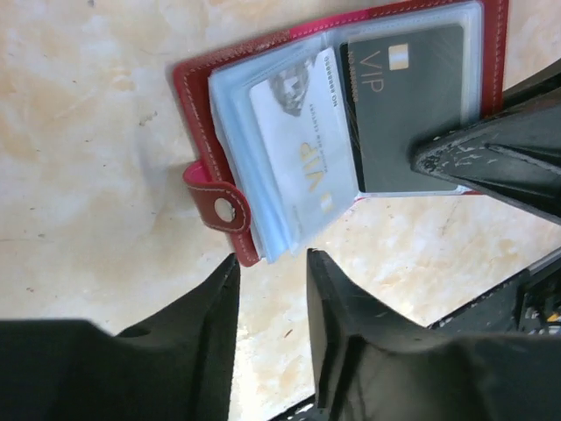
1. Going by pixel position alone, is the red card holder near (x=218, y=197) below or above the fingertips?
In the photo, the red card holder near (x=218, y=197) is above the fingertips.
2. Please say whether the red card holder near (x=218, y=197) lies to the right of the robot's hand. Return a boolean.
False
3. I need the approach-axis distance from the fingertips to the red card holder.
About 1.8 cm, forward only.
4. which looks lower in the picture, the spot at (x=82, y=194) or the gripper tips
In the picture, the gripper tips appear lower than the spot at (x=82, y=194).
